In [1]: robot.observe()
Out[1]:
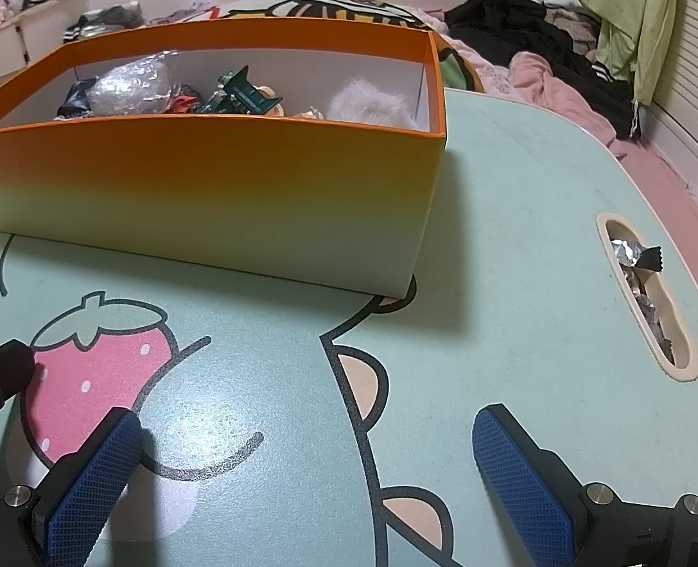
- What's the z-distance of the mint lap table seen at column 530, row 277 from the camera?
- That's 15.8cm.
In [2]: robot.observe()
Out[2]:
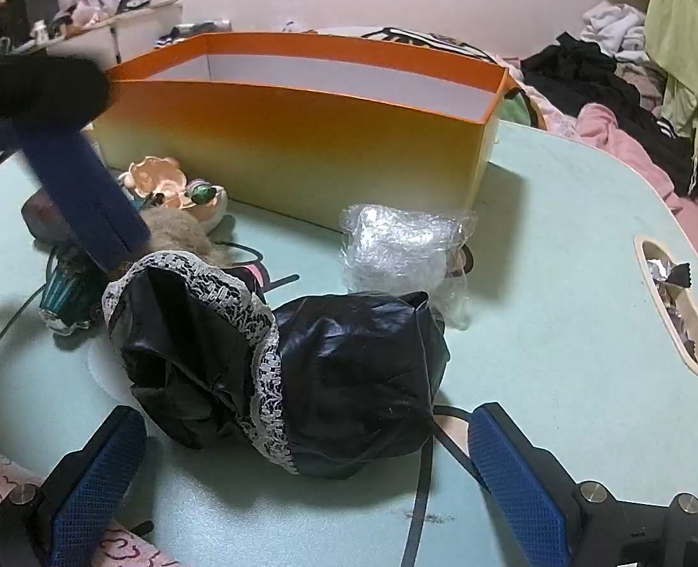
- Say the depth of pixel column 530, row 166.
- Roughly 25.0cm.
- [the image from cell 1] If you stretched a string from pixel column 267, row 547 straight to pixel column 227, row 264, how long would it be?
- My estimate is 10.0cm.
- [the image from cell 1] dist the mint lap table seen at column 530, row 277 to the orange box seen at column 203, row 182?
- Around 13.4cm.
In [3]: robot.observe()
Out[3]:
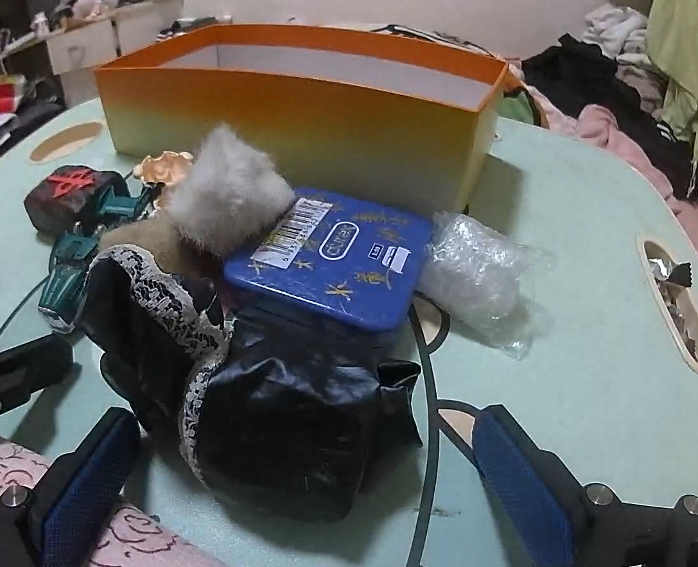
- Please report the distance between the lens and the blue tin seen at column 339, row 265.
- It's about 13.4cm away.
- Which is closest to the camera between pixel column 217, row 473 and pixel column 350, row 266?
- Looks like pixel column 217, row 473.
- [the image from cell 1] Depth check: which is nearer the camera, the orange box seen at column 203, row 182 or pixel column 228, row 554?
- I'd say pixel column 228, row 554.
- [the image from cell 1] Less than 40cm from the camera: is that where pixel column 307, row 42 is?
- yep
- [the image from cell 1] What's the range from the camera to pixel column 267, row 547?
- I'd estimate 8.8cm.
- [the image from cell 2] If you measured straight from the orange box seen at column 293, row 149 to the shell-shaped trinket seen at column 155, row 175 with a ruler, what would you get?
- Estimated: 7.7cm.
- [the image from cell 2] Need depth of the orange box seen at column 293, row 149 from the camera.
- Its depth is about 15.5cm.
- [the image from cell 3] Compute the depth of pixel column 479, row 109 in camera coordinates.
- The depth is 12.8cm.
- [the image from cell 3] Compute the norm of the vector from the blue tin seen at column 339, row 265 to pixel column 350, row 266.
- Looks like 0.4cm.
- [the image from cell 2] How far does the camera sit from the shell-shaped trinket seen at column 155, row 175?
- The depth is 17.6cm.
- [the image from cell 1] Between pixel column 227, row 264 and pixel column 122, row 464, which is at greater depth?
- I think pixel column 227, row 264.
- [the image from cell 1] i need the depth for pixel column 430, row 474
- The camera is 10.5cm from pixel column 430, row 474.
